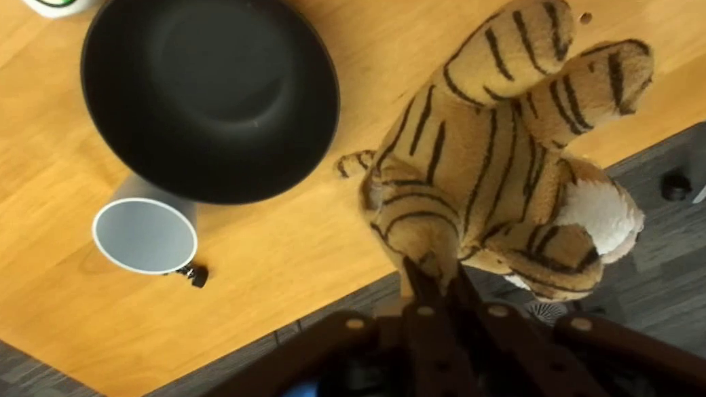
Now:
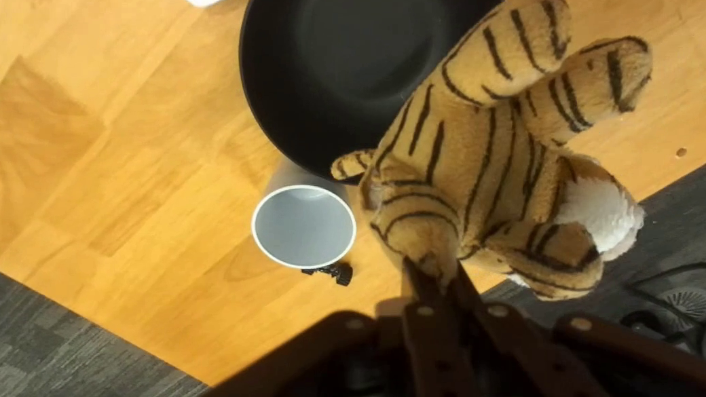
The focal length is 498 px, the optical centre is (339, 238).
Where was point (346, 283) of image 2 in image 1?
[201, 285]
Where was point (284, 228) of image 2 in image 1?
[126, 235]
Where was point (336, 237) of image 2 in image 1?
[178, 248]
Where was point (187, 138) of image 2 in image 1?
[39, 133]
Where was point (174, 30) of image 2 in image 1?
[24, 30]
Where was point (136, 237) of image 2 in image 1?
out of view
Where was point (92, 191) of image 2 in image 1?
out of view
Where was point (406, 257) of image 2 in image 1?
on the gripper
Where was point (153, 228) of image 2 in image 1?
[1, 216]
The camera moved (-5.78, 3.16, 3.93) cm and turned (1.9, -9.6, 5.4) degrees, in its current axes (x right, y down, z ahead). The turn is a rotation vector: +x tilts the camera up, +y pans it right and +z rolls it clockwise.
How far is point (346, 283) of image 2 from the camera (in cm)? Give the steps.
Match in image 1: (201, 285)
Lens distortion: small
With the camera's turn undone = (201, 285) rotated by (-1.9, 9.6, -5.4) degrees = (293, 309)
Shift in x = 293 − 346 = -53 px
Pixels from centre = 293 − 339 = -46 px
Depth = (focal length × move right − pixels from centre × move ahead) ÷ shift = (498 × (-5.78) − (-46) × 3.93) ÷ (-53) = (-2878.44 − (-180.78)) ÷ (-53) = -2697.66 ÷ (-53) = 50.9 cm
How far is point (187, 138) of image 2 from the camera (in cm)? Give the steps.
Match in image 1: (39, 133)
Lens distortion: small
With the camera's turn undone = (39, 133) rotated by (-1.9, 9.6, -5.4) degrees = (137, 180)
Shift in x = 137 − 187 = -50 px
Pixels from centre = 137 − 339 = -202 px
Depth = (focal length × move right − pixels from centre × move ahead) ÷ shift = (498 × (-5.78) − (-202) × 3.93) ÷ (-50) = (-2878.44 − (-793.86)) ÷ (-50) = -2084.58 ÷ (-50) = 41.7 cm
